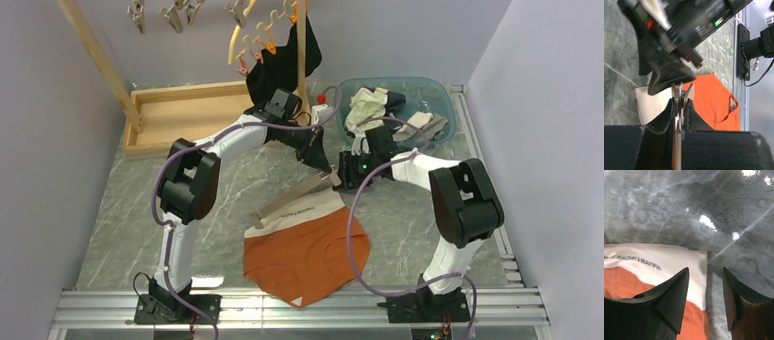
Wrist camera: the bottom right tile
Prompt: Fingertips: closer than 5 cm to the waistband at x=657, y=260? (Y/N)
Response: N

